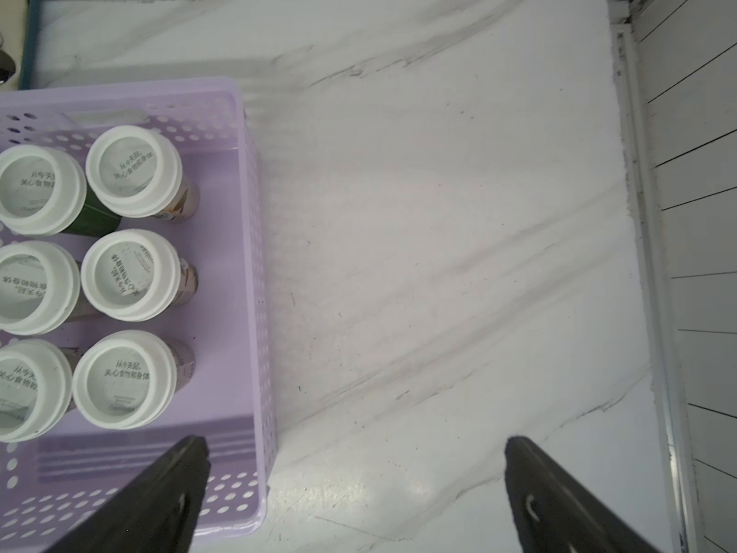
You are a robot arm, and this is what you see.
Sideways move to line up with the yogurt cup at [138, 181], please.
Options: left by 18.6 centimetres | right by 18.6 centimetres
-> left by 18.6 centimetres
Which one's closer to my fingers, the lid at [25, 285] or the lilac basket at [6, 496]?
Options: the lilac basket | the lid
-> the lid
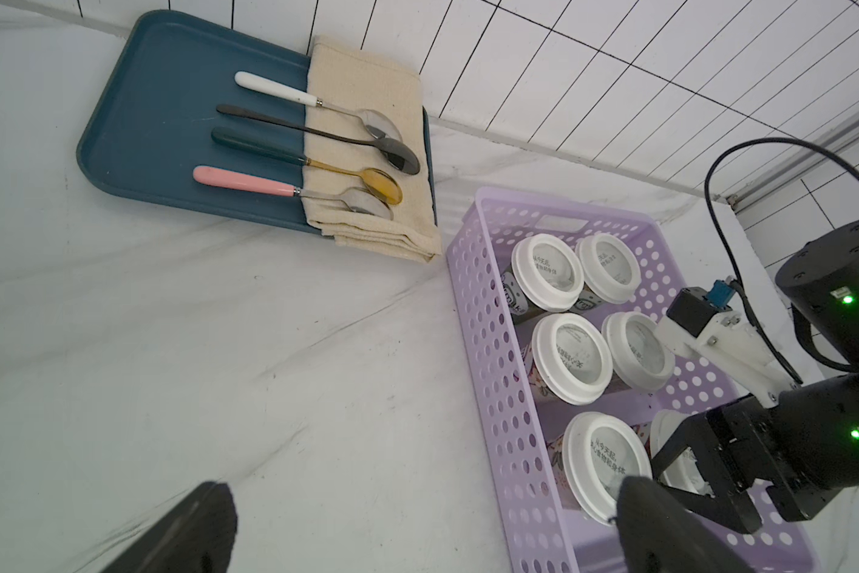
Sideways move to line up with the beige cloth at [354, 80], please.
Options: left by 6.3 centimetres | right by 6.3 centimetres
-> left by 6.3 centimetres
Which one's closer to my fingers, the dark blue tray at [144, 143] or the lilac basket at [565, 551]?
Options: the dark blue tray | the lilac basket
-> the lilac basket
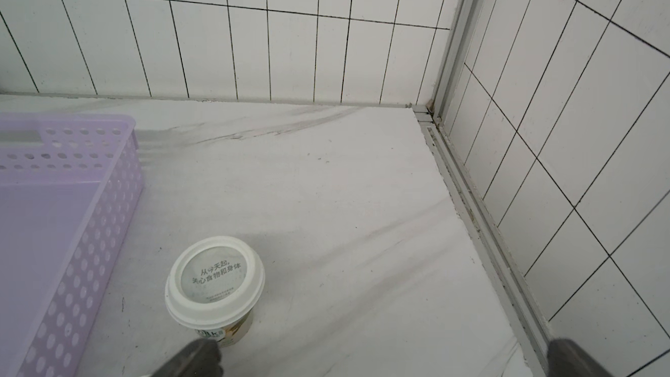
Sideways move to line up with the yogurt lid at [216, 280], please.
Options: left by 13.8 centimetres | right by 13.8 centimetres
-> left by 13.8 centimetres
